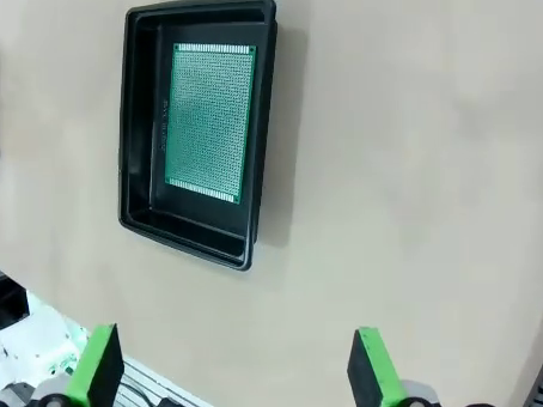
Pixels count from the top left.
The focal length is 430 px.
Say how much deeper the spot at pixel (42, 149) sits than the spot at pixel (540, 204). 0.251 metres
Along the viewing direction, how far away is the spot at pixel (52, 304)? 0.534 metres
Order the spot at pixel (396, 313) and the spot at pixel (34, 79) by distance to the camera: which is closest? the spot at pixel (396, 313)
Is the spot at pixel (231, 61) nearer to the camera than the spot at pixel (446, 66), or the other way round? the spot at pixel (446, 66)
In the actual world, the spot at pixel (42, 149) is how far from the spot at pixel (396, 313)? 0.436 metres
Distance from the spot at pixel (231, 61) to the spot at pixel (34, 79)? 0.303 metres
